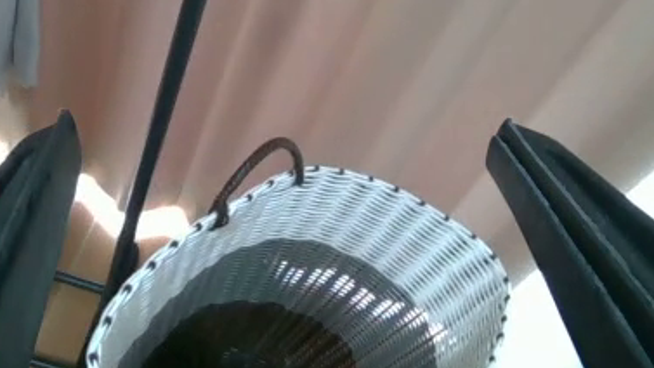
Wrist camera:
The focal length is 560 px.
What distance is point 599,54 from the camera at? 89.0 centimetres
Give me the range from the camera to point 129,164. 103.6 centimetres
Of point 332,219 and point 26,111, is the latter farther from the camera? yep
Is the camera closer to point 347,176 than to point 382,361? yep
